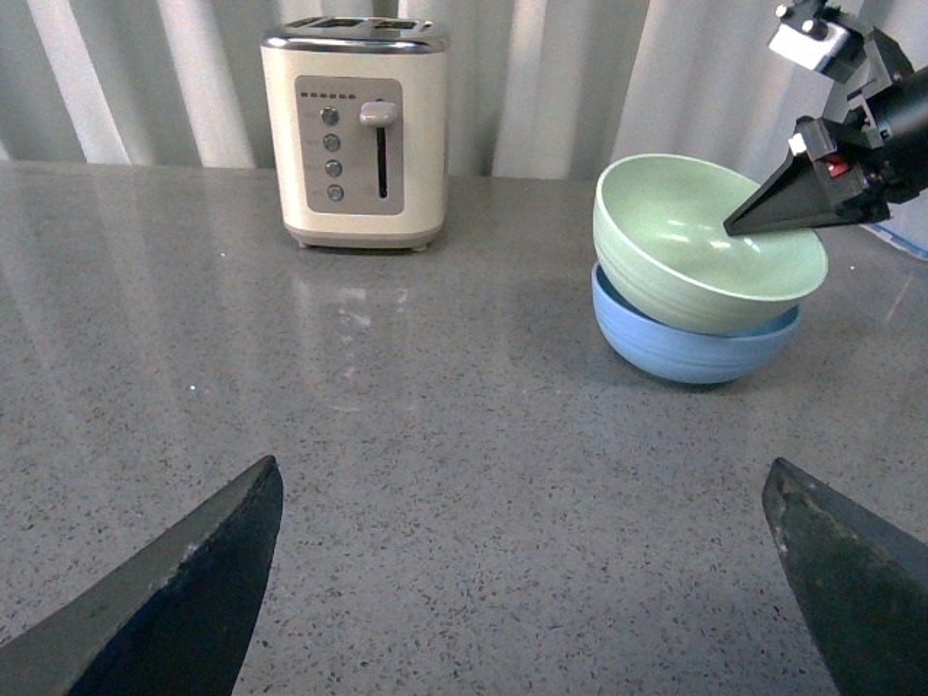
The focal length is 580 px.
<question>Is the green bowl at (x=669, y=283) lost if only the right half of the frame is kept?</question>
<answer>No.</answer>
<question>To tow the green bowl at (x=669, y=283) toward the nearer side edge of the picture, do you pull it left?</question>
<answer>No.</answer>
